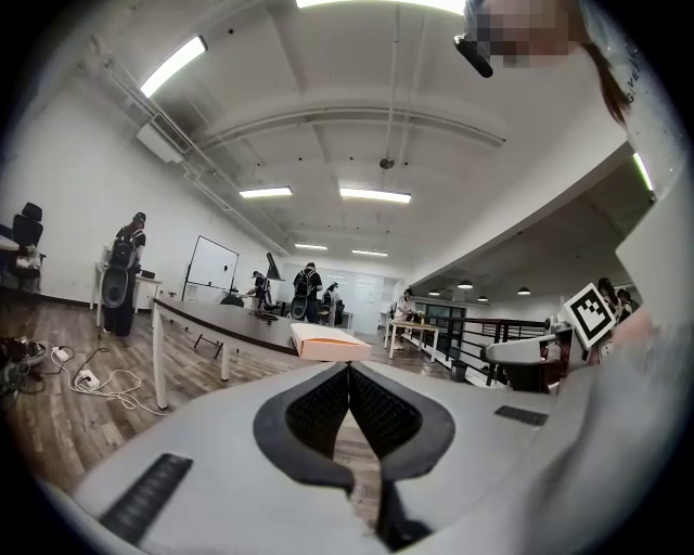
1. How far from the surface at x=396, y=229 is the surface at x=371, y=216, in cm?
Straight-line distance, the surface at x=371, y=216 to the surface at x=396, y=229: 107 centimeters.
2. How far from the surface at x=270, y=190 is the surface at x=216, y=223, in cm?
Straight-line distance, the surface at x=216, y=223 to the surface at x=270, y=190: 206 centimeters.
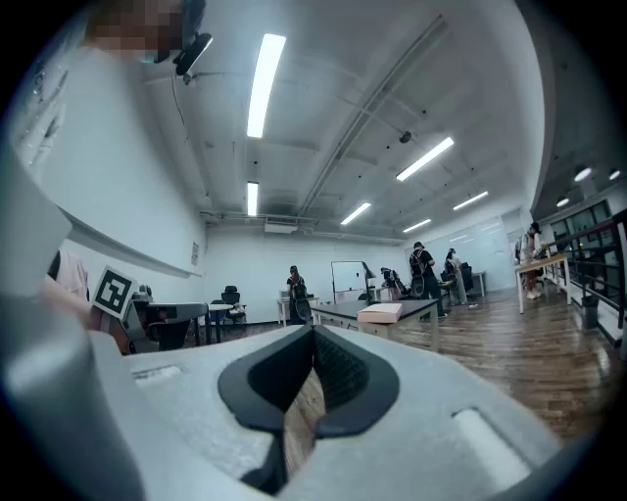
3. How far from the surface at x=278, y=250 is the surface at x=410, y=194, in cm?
Straight-line distance, the surface at x=410, y=194 to the surface at x=278, y=250: 483 centimeters.
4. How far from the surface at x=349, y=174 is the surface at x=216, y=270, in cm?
Straight-line distance, the surface at x=216, y=270 to the surface at x=349, y=174: 456 centimeters.
